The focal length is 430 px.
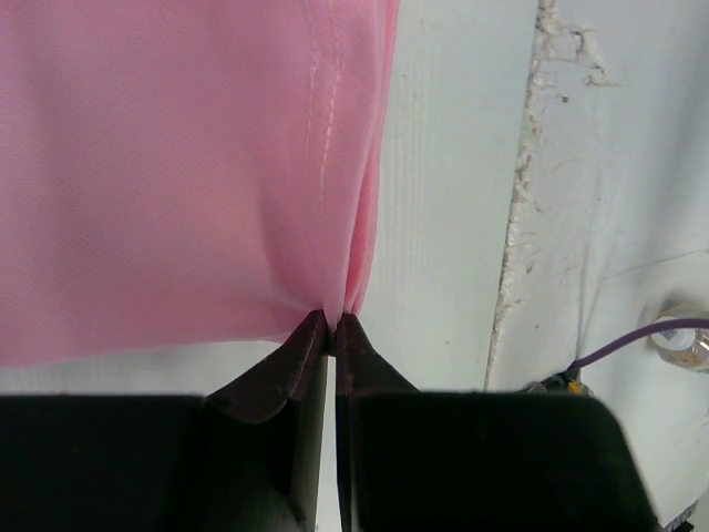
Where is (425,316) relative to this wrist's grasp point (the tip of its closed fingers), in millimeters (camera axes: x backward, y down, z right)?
(-111, 9, 51)

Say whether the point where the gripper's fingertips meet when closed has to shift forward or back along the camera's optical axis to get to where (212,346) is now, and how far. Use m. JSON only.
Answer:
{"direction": "forward", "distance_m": 0.046}

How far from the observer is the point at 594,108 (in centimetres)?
28.1

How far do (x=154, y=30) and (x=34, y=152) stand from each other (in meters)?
0.058

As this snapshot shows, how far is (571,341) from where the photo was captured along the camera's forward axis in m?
0.357

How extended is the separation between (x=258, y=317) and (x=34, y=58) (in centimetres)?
11.8

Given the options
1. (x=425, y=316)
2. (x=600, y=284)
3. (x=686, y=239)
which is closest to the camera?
(x=425, y=316)

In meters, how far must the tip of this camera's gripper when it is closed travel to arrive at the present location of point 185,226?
0.072

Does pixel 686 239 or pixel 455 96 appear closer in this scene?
pixel 455 96

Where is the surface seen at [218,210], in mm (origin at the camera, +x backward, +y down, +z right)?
(-173, -25, -52)

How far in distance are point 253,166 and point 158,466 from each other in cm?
15.7

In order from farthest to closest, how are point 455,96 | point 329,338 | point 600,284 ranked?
point 600,284, point 455,96, point 329,338

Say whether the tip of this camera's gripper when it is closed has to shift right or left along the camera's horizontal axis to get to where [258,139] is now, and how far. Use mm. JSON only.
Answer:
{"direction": "left", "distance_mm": 31}

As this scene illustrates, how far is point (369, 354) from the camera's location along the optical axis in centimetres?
10.4

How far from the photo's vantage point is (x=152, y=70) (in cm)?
15.1

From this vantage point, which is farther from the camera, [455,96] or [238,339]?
[455,96]

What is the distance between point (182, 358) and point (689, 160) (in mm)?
428

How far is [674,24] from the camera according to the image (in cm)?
29.7

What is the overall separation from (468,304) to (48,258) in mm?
223

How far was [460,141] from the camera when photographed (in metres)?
0.234

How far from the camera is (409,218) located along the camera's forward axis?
9.12 inches

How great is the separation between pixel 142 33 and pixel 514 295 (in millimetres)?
259

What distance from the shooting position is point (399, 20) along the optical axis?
19.4 centimetres

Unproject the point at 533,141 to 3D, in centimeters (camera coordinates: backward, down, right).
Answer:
(-26.2, -8.0, 11.2)

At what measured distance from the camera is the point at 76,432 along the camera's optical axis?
0.107 feet

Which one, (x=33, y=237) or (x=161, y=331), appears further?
(x=161, y=331)

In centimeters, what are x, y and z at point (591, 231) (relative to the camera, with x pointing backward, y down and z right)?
(-32.4, -3.1, 18.2)
